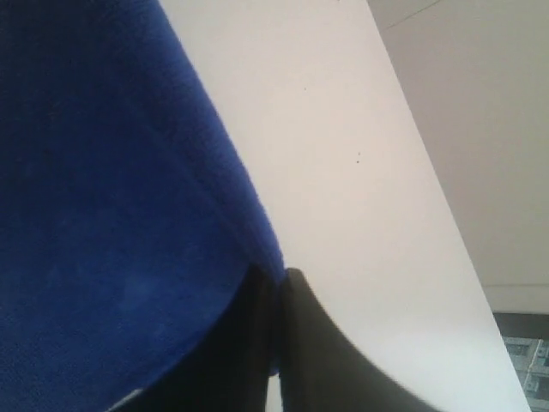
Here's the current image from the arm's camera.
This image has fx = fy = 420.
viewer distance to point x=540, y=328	79.3cm
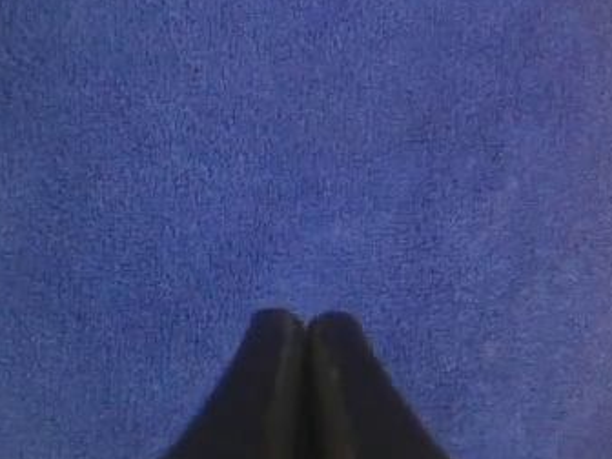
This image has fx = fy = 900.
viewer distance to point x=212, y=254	18.4cm
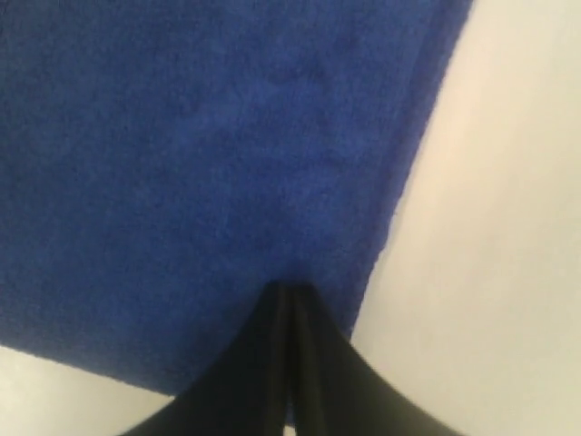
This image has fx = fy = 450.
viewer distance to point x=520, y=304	11.4cm
